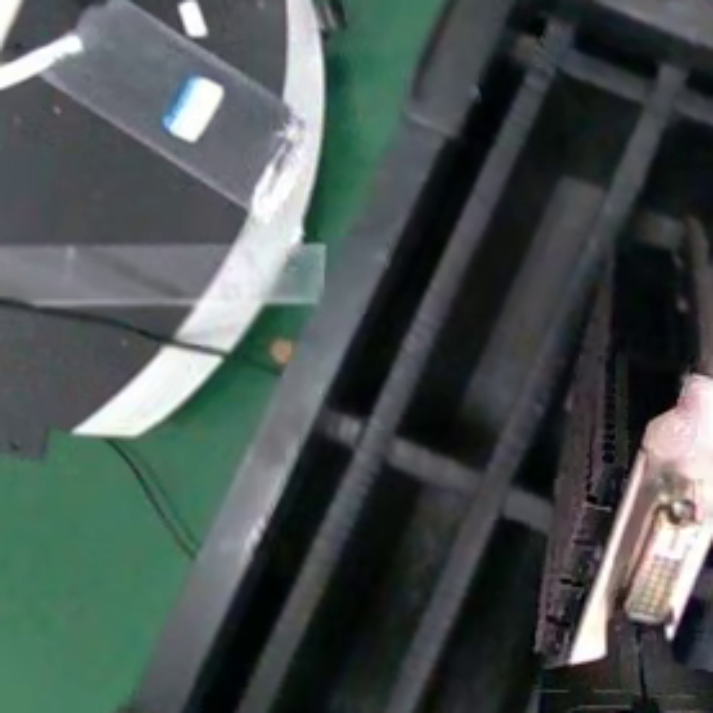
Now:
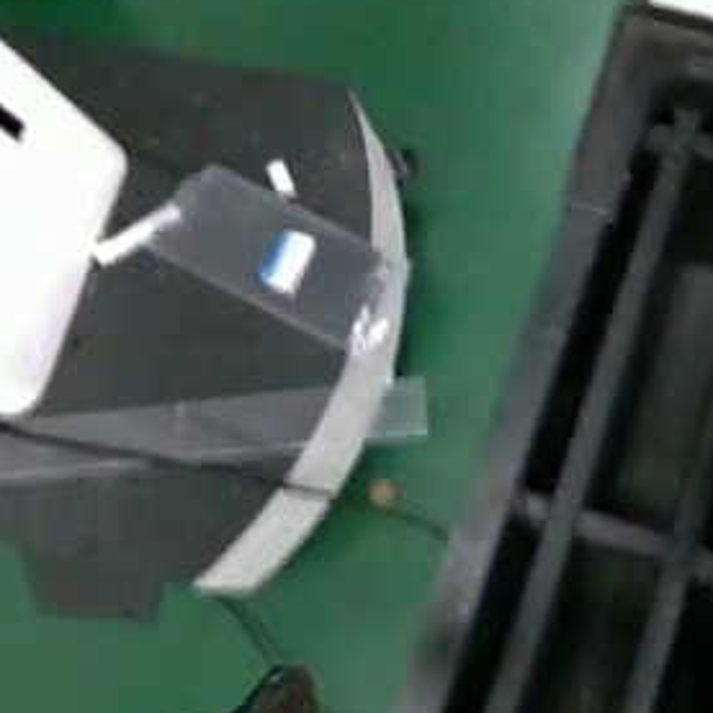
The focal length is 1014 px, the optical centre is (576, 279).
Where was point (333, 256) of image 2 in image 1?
[240, 108]
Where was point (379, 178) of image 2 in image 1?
[300, 30]
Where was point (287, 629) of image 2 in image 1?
[175, 476]
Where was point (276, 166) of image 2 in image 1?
[188, 4]
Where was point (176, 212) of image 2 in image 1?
[77, 43]
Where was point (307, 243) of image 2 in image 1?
[214, 91]
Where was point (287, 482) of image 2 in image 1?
[175, 338]
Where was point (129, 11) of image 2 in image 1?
out of view
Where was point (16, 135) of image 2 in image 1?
out of view
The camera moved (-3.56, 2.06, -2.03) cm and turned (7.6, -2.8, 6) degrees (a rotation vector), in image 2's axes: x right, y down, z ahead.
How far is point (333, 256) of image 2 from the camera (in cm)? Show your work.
In image 1: (240, 108)
Lens distortion: small
With the camera's turn undone = (240, 108) rotated by (-7.6, 2.8, -6) degrees = (289, 278)
Parallax in x = 289 - 333 = -44 px
Pixels from centre = 289 - 576 = -287 px
Depth = (focal length × move right - pixels from centre × move ahead) / parallax = (1014 × (-3.56) - (-287) × (-2.03)) / (-44) = (-3609.84 - 582.61) / (-44) = -4192.45 / (-44) = 95.3 cm
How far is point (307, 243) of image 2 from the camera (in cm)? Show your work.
In image 1: (214, 91)
Lens distortion: small
With the camera's turn undone = (214, 91) rotated by (-7.6, 2.8, -6) degrees = (263, 264)
Parallax in x = 263 - 307 = -44 px
Pixels from centre = 263 - 576 = -313 px
Depth = (focal length × move right - pixels from centre × move ahead) / parallax = (1014 × (-3.56) - (-313) × (-2.03)) / (-44) = (-3609.84 - 635.39) / (-44) = -4245.23 / (-44) = 96.5 cm
